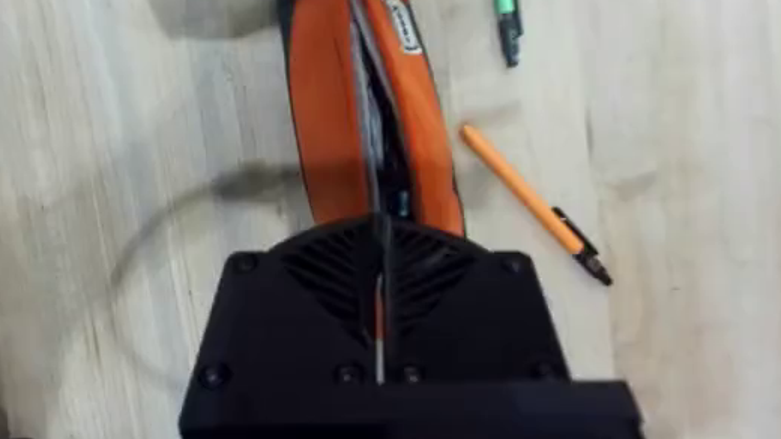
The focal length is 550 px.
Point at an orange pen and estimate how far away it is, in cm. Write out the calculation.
Position in the image: (533, 211)
Opposite edges: (465, 125), (612, 282)
Span in pixels = sqrt((612 - 465)^2 + (282 - 125)^2) = 215 px
Real span ≈ 14.6 cm
Depth = focal length * real span / span in pixels = 550 * 14.6 / 215 = 37.3 cm
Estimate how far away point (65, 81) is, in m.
0.330
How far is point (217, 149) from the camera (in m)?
0.343
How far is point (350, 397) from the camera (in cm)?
11.4
